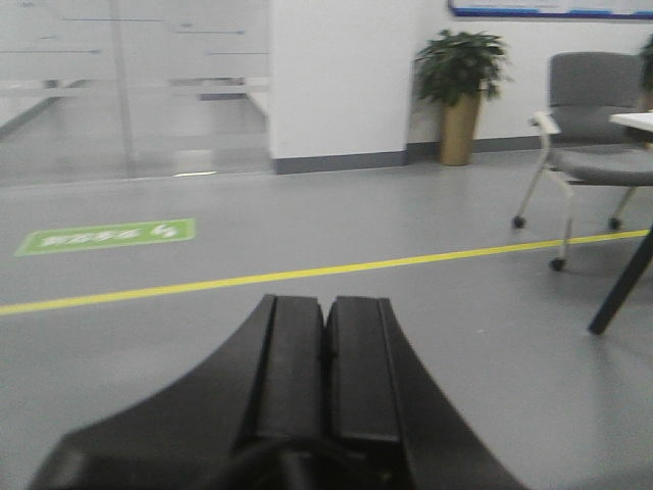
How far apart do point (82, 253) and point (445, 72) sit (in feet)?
8.928

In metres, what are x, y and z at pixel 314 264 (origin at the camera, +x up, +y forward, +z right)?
(-0.187, 2.211, 0.000)

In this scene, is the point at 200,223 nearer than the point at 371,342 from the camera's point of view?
No

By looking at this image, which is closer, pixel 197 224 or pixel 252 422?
pixel 252 422

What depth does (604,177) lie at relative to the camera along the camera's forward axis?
2.164 meters

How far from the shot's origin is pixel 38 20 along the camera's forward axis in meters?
2.794

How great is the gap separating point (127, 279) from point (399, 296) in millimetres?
1085

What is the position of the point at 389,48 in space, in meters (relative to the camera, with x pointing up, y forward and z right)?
(1.203, 3.504, 0.514)

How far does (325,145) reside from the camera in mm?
3558

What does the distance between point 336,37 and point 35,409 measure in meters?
2.789

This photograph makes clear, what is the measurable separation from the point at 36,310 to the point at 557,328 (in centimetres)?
185.7

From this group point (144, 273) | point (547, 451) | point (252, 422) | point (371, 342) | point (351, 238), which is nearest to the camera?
point (252, 422)

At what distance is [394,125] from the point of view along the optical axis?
3.699m

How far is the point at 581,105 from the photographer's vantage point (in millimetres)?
2590

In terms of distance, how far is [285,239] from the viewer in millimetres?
2472

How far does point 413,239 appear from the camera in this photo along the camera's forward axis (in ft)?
8.338

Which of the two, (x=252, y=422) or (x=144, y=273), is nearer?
(x=252, y=422)

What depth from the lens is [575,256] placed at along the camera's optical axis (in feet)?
7.973

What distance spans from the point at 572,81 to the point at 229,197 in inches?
77.87

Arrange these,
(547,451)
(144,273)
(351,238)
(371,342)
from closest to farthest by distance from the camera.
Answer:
(371,342)
(547,451)
(144,273)
(351,238)

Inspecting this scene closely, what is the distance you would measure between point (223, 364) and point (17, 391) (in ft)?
5.213

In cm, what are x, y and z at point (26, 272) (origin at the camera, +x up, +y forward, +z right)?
(-19.9, 203.6, -115.5)

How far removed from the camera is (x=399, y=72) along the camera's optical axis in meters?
3.589
